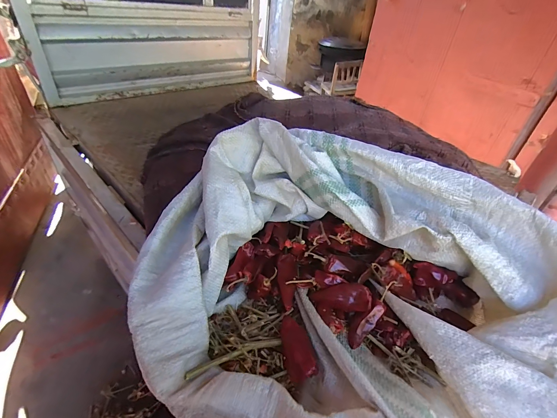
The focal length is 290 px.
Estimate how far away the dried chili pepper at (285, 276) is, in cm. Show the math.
Opposite edges: (287, 253), (287, 310)
True span ≈ 8.5 cm
Span in pixels = 310 - 253 = 57 px
Depth = focal length × true span / span in pixels = 290 × 8.5 / 57 = 43.2 cm
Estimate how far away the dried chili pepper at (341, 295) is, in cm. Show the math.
Opposite edges: (310, 297), (372, 297)
True span ≈ 9.0 cm
Span in pixels = 372 - 310 = 62 px
Depth = focal length × true span / span in pixels = 290 × 9.0 / 62 = 42.1 cm
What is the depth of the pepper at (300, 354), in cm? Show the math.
Opposite edges: (286, 316), (304, 380)
True span ≈ 8.1 cm
Span in pixels = √((304 - 286)² + (380 - 316)²) = 66 px
Depth = focal length × true span / span in pixels = 290 × 8.1 / 66 = 35.6 cm
